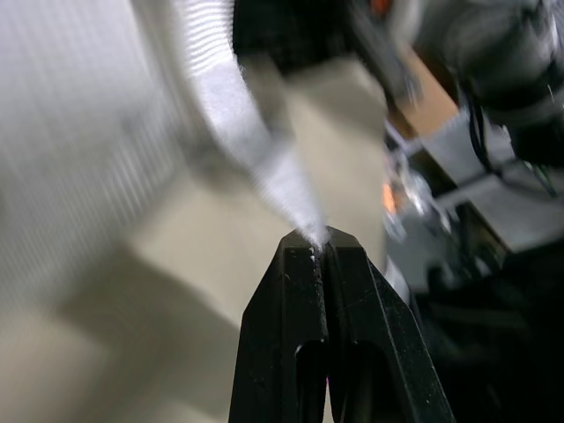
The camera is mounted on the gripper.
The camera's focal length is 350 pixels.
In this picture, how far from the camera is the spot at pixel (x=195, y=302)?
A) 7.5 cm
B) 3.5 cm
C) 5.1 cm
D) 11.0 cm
D) 11.0 cm
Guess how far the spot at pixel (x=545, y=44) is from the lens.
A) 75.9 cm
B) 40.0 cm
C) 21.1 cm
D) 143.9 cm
C) 21.1 cm
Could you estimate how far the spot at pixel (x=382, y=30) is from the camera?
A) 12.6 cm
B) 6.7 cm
A) 12.6 cm
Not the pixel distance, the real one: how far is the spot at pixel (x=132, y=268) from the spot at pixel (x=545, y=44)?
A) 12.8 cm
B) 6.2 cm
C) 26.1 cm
C) 26.1 cm
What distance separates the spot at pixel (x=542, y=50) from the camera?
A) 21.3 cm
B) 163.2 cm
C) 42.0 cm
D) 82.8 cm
A) 21.3 cm
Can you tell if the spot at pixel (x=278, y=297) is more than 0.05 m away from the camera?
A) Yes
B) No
A) Yes
